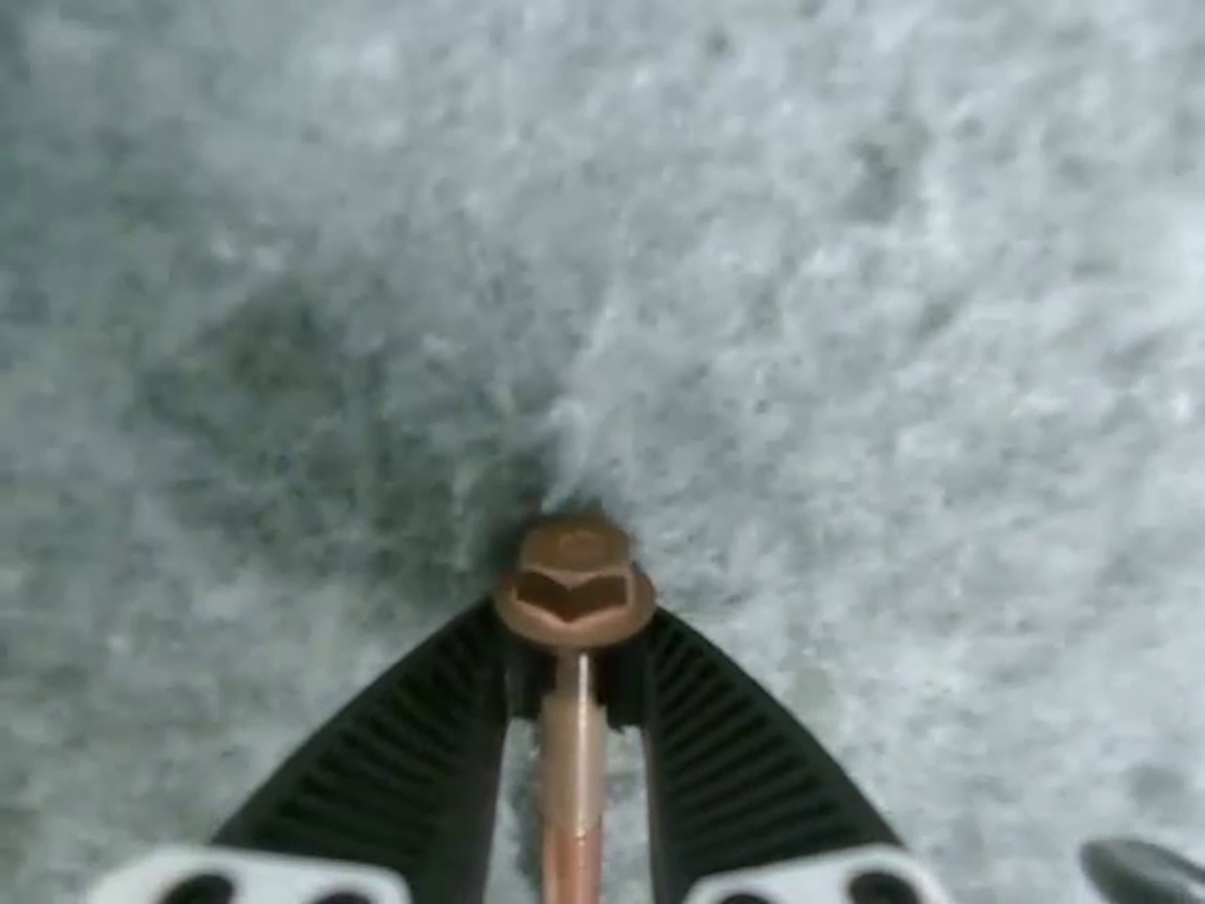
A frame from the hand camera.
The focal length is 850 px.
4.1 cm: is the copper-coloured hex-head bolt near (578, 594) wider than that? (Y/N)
N.

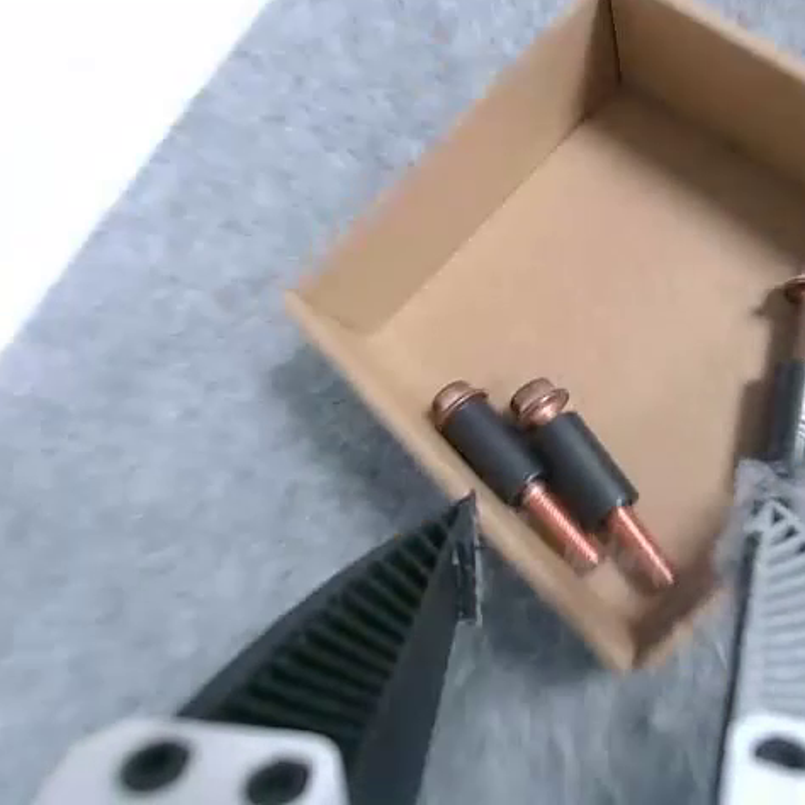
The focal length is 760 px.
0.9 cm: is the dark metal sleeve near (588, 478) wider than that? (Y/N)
Y.

